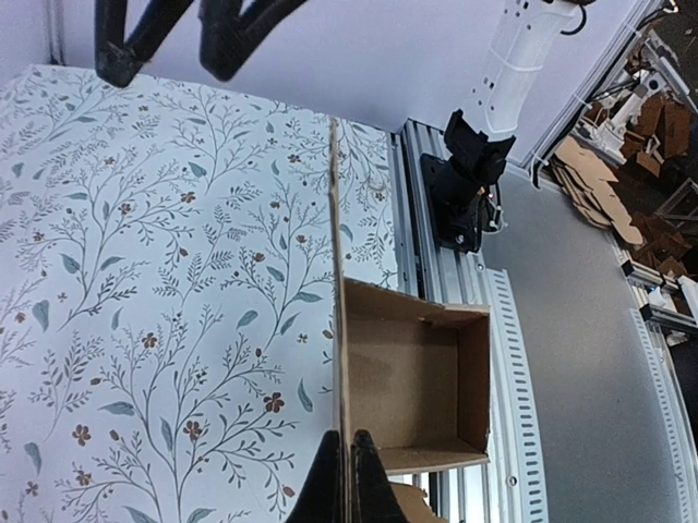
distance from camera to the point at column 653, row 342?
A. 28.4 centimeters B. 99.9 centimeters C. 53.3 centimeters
C. 53.3 centimeters
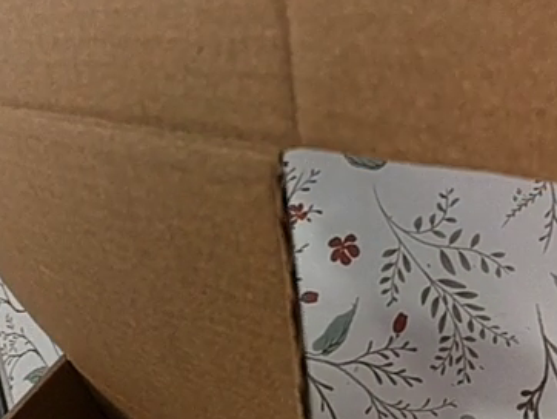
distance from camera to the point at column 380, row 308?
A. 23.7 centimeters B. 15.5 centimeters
A. 23.7 centimeters
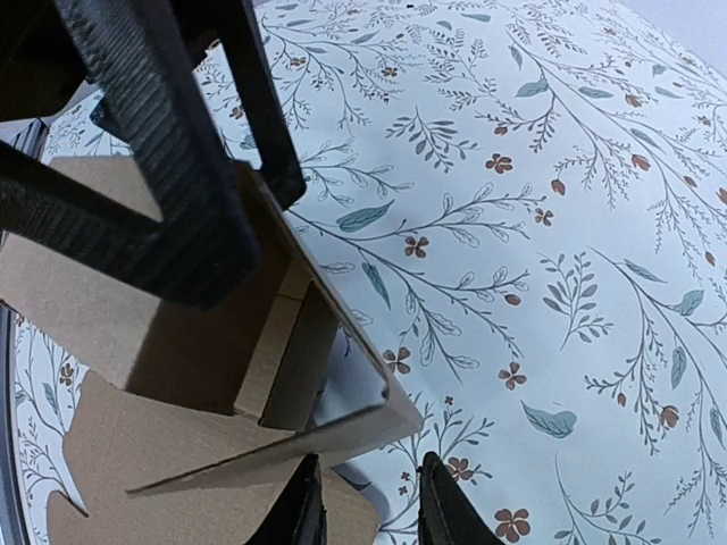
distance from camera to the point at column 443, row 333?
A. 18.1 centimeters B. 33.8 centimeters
A. 18.1 centimeters
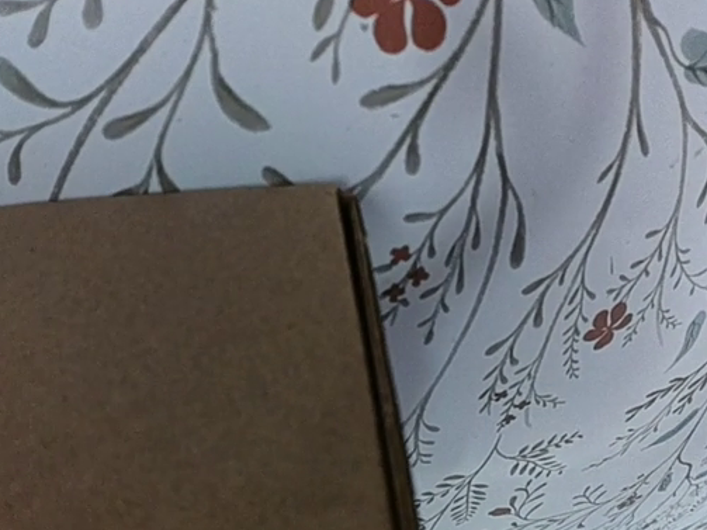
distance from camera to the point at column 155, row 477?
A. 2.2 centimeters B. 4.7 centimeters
B. 4.7 centimeters
